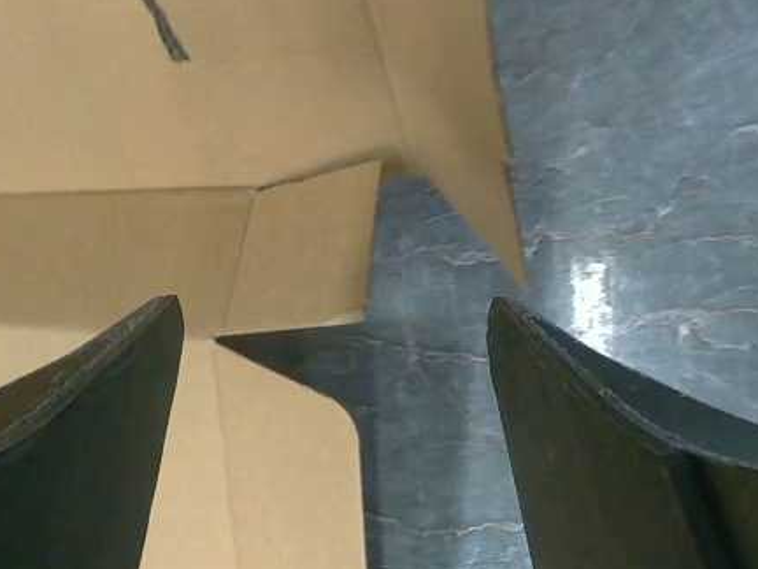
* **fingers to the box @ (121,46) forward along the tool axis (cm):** 10.2
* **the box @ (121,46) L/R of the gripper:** left
